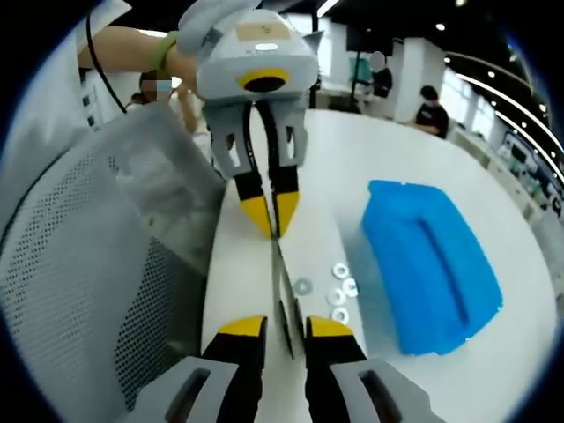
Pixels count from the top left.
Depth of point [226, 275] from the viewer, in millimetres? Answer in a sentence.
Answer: The camera is separated from point [226, 275] by 155 mm.
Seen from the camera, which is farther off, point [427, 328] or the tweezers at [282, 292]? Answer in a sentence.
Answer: Between point [427, 328] and the tweezers at [282, 292], the object deeper in the scene is the tweezers at [282, 292].
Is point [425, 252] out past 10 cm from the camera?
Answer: Yes.
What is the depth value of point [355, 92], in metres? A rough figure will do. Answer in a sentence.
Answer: Point [355, 92] is at a depth of 1.47 m.
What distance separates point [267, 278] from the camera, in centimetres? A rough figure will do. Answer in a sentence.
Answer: The z-distance from the camera to point [267, 278] is 15 cm.
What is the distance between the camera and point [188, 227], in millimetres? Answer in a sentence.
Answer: The z-distance from the camera to point [188, 227] is 176 mm.
